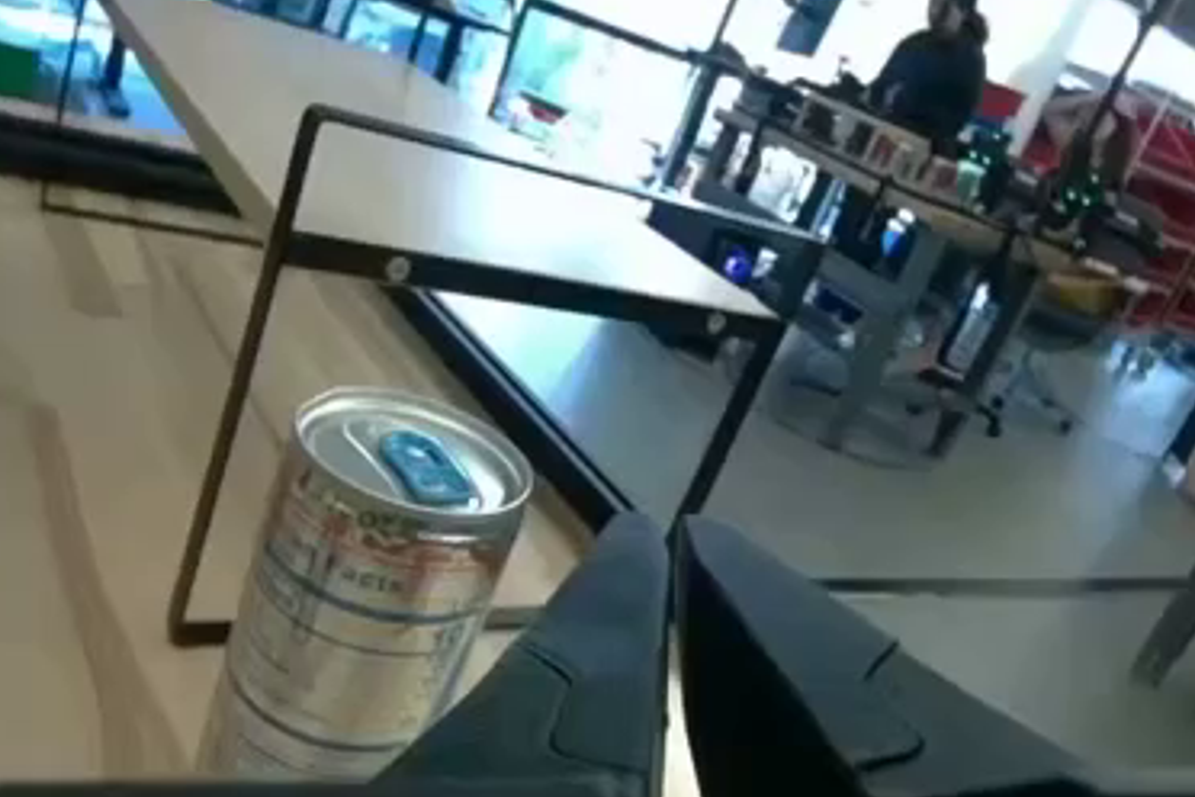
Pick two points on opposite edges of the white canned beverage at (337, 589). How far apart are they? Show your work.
Physical size: about 4.7 cm
Edge pixels: (254, 564), (475, 632)
Size in pixels = sqrt((475 - 254)^2 + (632 - 564)^2) = 231 px
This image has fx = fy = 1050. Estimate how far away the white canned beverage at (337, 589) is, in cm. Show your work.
Distance = focal length * physical size / size in pixels = 1050 * 4.7 / 231 = 21.4 cm
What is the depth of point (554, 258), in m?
0.362
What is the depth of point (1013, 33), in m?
4.181
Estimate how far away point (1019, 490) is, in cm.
363.4
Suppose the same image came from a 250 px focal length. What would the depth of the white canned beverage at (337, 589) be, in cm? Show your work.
Distance = focal length * physical size / size in pixels = 250 * 4.7 / 231 = 5.1 cm
